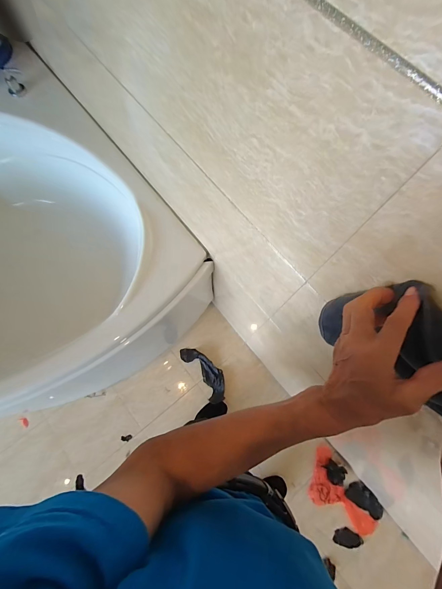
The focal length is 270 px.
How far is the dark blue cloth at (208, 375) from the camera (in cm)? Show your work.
Edges: (188, 348), (223, 401)
True size: about 29.0 cm
Size in pixels = sqrt((223 - 188)^2 + (401 - 348)^2) = 64 px
Distance from the camera = focal length * true size / size in pixels = 270 * 29.0 / 64 = 122.3 cm
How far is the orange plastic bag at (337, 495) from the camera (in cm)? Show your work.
Edges: (316, 450), (372, 534)
True size: about 40.8 cm
Size in pixels = sqrt((372 - 316)^2 + (534 - 450)^2) = 101 px
Distance from the camera = focal length * true size / size in pixels = 270 * 40.8 / 101 = 109.1 cm
